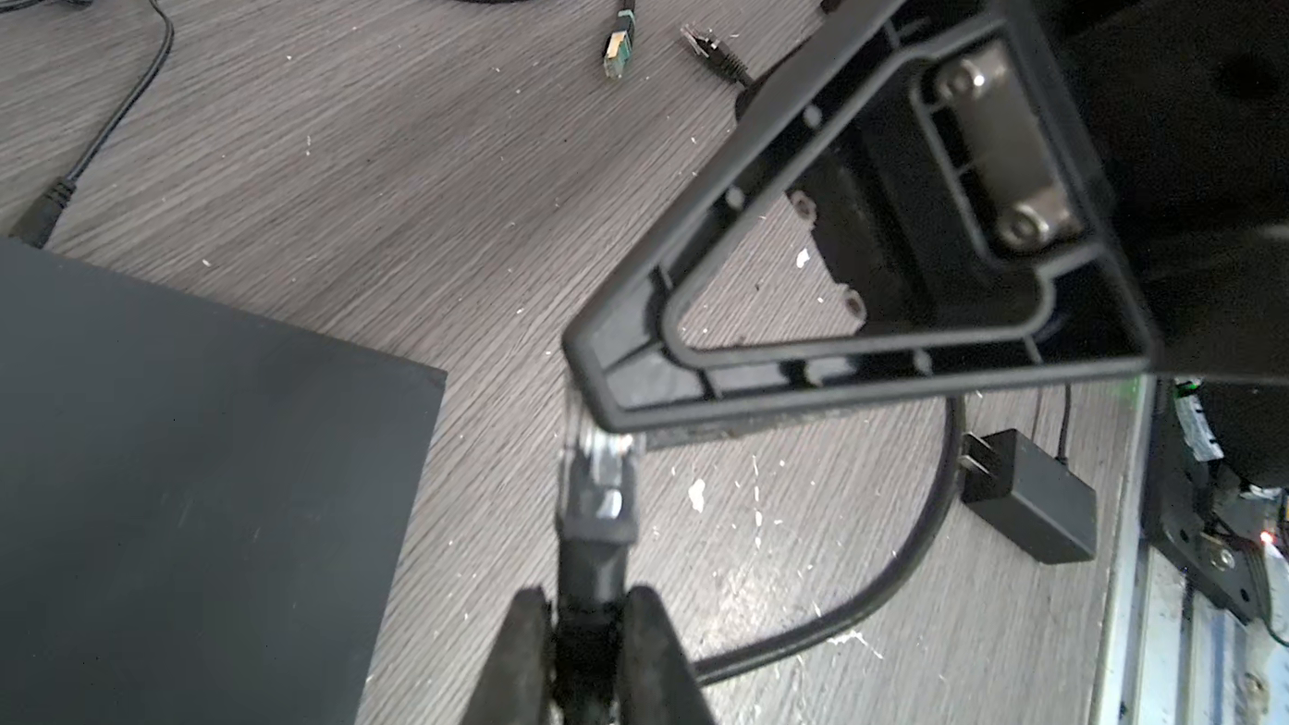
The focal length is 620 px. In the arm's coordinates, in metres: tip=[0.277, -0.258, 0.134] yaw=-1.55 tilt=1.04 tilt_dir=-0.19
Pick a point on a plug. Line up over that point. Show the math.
Plug: at (596, 497)
Going straight down, the gripper lands at: (574, 632)
Gap right in the picture ≈ -0.003 m
Gap up in the picture ≈ 0.014 m
Picture right, in the arm's axes = (cos(yaw), sin(yaw)) = (cos(-1.55), sin(-1.55)) = (0.021, -1.000)
Picture up, in the arm's axes = (-sin(yaw), cos(yaw)) = (1.000, 0.021)
Move = gap right · picture right + gap up · picture up = -0.003 · (0.021, -1.000) + 0.014 · (1.000, 0.021) = (0.014, 0.003) m
Target = tip + move = (0.277, -0.258) + (0.014, 0.003) = (0.291, -0.255) m
Distance to move = √(0.014² + 0.003²) = 0.014 m
Already lined up (within 0.02 m)? 0.014 < 0.02, so yes
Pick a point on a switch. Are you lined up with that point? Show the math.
Switch: at (35, 434)
Going straight down, the gripper lands at: (574, 632)
Gap right in the picture ≈ -0.113 m
Gap up in the picture ≈ 0.044 m
Picture right, in the arm's axes = (cos(yaw), sin(yaw)) = (cos(-1.55), sin(-1.55)) = (0.021, -1.000)
Picture up, in the arm's axes = (-sin(yaw), cos(yaw)) = (1.000, 0.021)
Move = gap right · picture right + gap up · picture up = -0.113 · (0.021, -1.000) + 0.044 · (1.000, 0.021) = (0.042, 0.114) m
Target = tip + move = (0.277, -0.258) + (0.042, 0.114) = (0.319, -0.144) m
Distance to move = √(0.042² + 0.114²) = 0.121 m
Lined up (within 0.02 m)? 0.121 ≥ 0.02, so no
